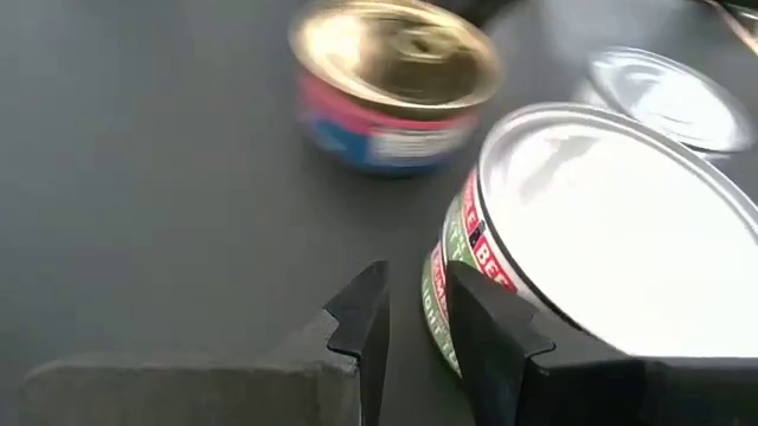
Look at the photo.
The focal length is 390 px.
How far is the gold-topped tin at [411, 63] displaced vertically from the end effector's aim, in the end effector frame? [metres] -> 0.061 up
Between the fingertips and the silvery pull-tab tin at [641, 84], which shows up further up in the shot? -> the silvery pull-tab tin at [641, 84]
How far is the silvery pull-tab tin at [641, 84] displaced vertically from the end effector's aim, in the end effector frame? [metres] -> 0.052 up
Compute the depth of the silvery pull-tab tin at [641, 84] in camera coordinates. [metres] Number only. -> 0.207
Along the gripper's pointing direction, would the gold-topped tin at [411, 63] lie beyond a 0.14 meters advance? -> nope
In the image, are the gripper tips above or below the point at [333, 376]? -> above
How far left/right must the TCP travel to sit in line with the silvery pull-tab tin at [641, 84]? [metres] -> 0.131 to the right
